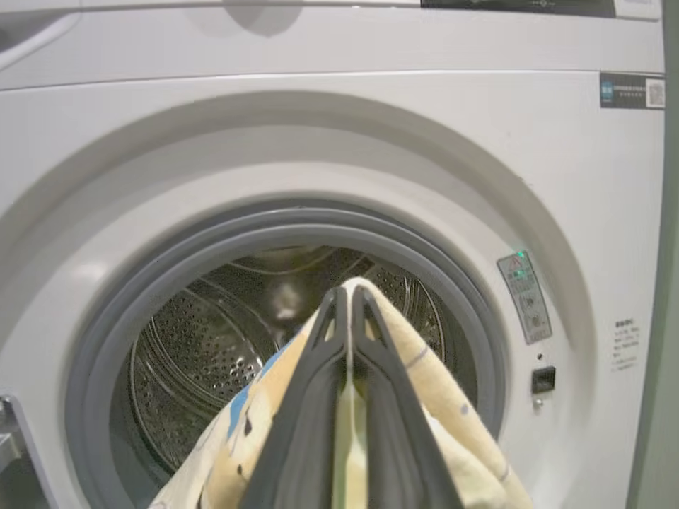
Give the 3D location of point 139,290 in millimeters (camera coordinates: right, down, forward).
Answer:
(-132, 24, 230)

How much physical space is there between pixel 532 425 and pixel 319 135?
0.30 m

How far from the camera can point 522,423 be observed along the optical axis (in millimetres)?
295

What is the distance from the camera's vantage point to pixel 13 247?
0.21 metres

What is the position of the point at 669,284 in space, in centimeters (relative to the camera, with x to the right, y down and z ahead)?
(27.9, 2.6, 27.4)

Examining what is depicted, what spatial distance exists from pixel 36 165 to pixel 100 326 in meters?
0.11

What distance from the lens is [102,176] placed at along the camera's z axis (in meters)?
0.21

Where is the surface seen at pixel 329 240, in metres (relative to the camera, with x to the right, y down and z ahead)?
(-0.007, -0.010, 0.239)

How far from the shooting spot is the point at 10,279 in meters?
0.21

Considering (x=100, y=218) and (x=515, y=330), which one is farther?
(x=515, y=330)

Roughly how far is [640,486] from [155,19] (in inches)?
21.73

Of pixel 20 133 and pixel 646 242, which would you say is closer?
pixel 20 133

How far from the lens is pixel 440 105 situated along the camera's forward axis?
21.9 centimetres

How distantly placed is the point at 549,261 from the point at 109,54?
12.86 inches

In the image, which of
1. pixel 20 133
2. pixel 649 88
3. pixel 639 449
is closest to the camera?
pixel 20 133

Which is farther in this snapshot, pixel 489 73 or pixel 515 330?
pixel 515 330

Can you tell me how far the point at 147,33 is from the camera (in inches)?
7.66

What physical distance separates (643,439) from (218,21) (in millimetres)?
482

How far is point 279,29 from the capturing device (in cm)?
20.2

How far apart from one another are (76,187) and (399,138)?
0.20m

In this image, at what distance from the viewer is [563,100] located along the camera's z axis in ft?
0.75

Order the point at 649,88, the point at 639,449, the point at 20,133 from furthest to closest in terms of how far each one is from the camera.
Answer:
the point at 639,449
the point at 649,88
the point at 20,133

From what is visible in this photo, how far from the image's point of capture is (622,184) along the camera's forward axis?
9.74 inches
